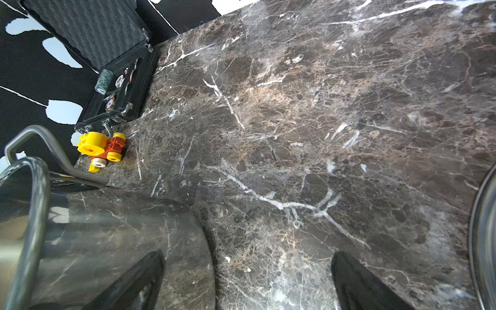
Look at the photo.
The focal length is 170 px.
Q1. What lateral offset separates the yellow-and-red toy at pixel (95, 145) from the gripper's fingertips?
A1. Left 33.2 centimeters

